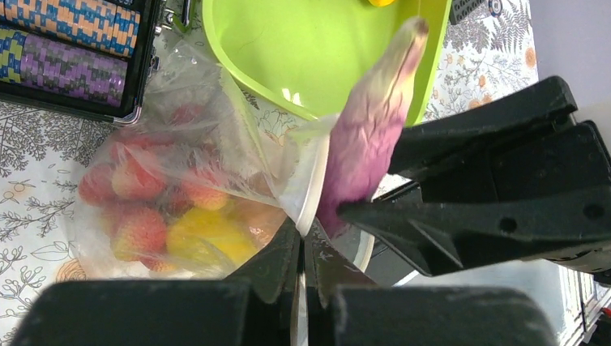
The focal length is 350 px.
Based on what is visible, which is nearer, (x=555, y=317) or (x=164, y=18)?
(x=164, y=18)

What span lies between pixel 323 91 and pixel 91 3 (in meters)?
0.253

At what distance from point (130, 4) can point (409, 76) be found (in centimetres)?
27.6

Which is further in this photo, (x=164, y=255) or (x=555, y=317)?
(x=555, y=317)

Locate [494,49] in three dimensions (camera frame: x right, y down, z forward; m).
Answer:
(0.344, -0.224, 0.628)

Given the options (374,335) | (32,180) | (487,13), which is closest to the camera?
(374,335)

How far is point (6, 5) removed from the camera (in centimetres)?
24.6

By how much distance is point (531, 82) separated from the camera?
699mm

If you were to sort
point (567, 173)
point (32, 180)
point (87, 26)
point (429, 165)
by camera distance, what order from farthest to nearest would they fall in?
point (32, 180), point (87, 26), point (429, 165), point (567, 173)

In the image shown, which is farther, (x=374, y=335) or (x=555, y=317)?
(x=555, y=317)

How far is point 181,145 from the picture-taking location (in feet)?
1.028

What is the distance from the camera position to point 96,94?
0.277 metres

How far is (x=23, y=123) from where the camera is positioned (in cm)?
28.6

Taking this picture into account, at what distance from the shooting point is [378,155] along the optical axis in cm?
15.5

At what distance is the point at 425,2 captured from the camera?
0.458 metres

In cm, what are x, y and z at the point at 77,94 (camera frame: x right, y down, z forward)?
(-17.9, -6.2, 27.3)

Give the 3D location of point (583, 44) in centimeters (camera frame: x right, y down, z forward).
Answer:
(53.8, -24.9, 66.6)

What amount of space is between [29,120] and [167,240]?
0.152 meters

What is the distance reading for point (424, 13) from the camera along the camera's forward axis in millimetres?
458

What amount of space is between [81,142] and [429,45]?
40.0 centimetres

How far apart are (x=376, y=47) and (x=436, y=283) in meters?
0.382

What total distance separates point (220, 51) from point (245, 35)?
0.104m

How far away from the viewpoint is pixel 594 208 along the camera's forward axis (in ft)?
0.487
